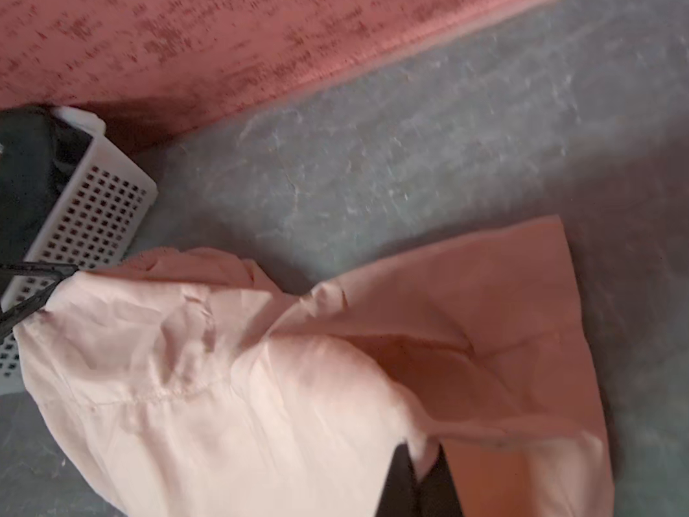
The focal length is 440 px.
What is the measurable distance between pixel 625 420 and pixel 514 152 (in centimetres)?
18.4

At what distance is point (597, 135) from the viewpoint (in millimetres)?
276

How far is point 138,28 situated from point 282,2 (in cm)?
18.5

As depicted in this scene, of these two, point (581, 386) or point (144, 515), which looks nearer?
point (581, 386)

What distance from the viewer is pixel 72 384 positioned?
37.1cm

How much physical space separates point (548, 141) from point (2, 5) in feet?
1.965

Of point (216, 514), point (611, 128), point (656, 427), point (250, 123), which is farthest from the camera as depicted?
point (250, 123)

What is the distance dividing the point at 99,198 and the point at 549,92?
1.750ft

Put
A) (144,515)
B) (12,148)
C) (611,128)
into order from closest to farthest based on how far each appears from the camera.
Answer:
(611,128) → (144,515) → (12,148)

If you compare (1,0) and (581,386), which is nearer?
(581,386)

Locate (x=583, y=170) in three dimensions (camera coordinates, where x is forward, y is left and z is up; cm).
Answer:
(27.7, -16.5, 5.7)

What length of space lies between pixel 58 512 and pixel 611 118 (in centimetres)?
64.7

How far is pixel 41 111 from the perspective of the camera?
690 millimetres

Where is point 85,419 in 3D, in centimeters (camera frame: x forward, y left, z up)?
(36.9, 18.7, -11.0)

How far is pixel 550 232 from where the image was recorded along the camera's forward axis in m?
0.274

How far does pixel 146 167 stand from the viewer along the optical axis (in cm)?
71.1

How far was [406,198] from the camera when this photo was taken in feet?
1.210

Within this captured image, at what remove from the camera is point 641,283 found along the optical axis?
235 millimetres

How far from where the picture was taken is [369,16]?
0.435 metres

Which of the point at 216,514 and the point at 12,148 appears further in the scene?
the point at 12,148

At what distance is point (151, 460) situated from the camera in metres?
0.329

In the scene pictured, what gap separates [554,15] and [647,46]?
85 mm

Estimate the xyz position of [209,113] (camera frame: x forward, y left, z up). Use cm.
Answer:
(65.2, 18.7, 19.8)
